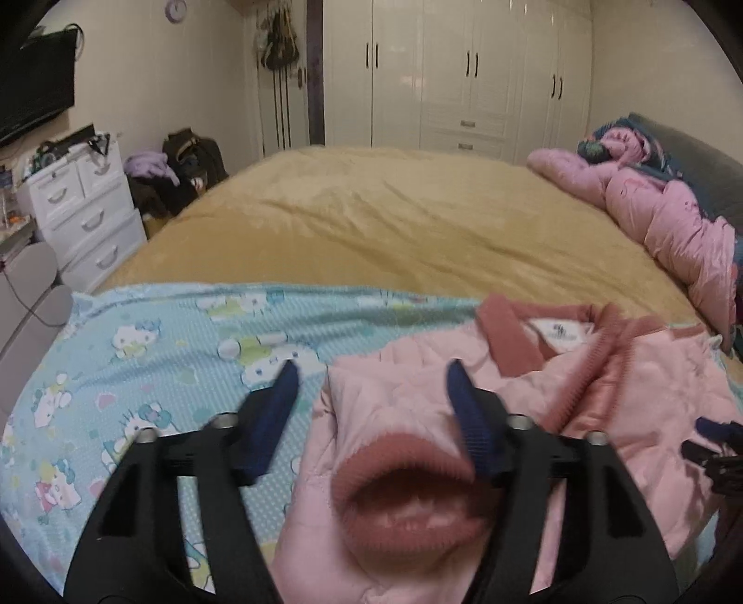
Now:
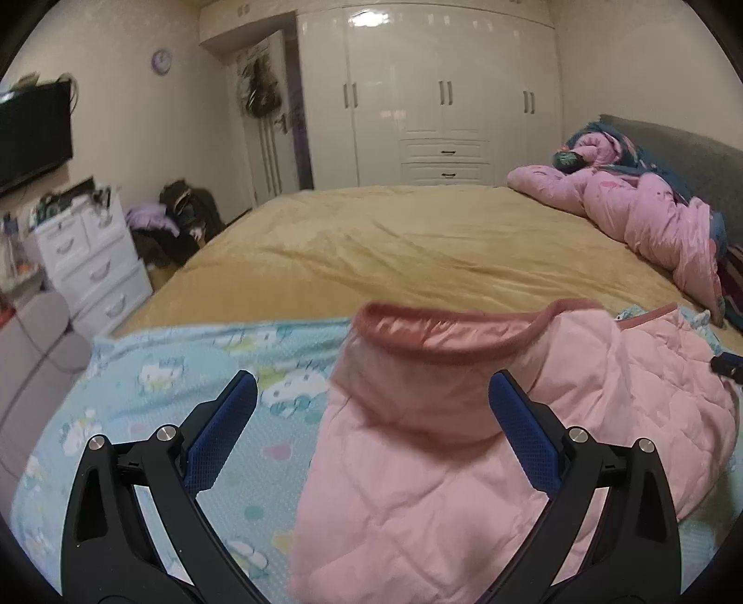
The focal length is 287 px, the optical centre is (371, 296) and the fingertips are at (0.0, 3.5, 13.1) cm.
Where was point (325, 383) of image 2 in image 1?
[317, 364]
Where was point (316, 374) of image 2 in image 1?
[308, 353]
